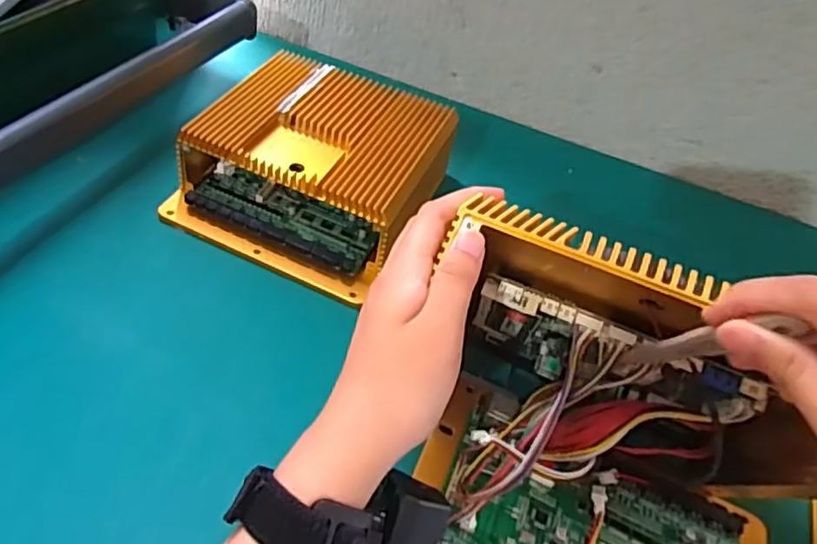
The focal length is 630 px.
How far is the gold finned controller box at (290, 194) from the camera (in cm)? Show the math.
Edge pixels: (193, 117), (412, 216)
True span ≈ 20.1 cm
Apparent span = √((412 − 193)² + (216 − 117)²) = 240 px
Distance = focal length × true span / apparent span = 630 × 20.1 / 240 = 52.8 cm
